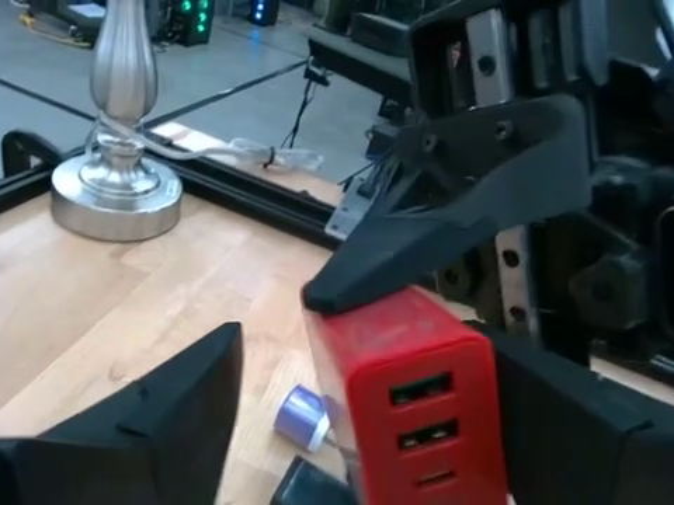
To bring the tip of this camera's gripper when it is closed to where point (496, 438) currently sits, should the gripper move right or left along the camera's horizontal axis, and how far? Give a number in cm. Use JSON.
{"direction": "right", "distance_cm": 2.7}

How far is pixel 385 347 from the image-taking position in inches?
3.29

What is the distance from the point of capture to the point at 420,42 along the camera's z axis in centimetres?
15.7

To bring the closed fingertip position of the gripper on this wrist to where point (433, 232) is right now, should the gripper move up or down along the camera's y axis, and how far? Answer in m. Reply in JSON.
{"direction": "up", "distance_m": 0.025}

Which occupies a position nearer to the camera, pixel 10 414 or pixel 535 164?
pixel 535 164

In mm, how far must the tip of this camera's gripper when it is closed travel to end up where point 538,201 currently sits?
60

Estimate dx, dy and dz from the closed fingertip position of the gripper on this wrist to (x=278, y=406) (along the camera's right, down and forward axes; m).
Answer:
(-0.046, 0.093, 0.221)

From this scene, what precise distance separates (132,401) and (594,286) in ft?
0.429

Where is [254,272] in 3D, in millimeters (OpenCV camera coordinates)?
(-83, 20, 452)

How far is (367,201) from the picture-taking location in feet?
1.997

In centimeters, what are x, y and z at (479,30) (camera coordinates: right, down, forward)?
(4.2, -6.5, 13.7)

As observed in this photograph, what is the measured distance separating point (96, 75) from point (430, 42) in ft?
1.125

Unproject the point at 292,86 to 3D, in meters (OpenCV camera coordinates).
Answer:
(-0.394, -1.458, 3.987)

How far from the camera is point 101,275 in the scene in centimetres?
38.1

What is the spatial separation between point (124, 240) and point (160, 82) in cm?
328.4

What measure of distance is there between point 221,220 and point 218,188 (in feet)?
0.152

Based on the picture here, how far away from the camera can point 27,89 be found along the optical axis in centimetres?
253.4

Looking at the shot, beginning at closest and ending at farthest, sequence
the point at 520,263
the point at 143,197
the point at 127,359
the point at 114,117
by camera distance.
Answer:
the point at 520,263
the point at 127,359
the point at 114,117
the point at 143,197

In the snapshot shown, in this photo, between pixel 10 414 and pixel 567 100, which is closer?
pixel 567 100

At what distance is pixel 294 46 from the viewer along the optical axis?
16.578 feet

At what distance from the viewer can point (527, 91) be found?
0.138 meters

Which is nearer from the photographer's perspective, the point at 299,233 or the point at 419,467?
the point at 419,467

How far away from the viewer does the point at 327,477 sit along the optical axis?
11.06 inches

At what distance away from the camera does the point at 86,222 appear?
410 mm

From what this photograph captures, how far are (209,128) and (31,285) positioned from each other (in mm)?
2565

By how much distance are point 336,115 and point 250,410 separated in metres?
3.302

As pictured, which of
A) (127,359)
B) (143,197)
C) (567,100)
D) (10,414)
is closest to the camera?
(567,100)
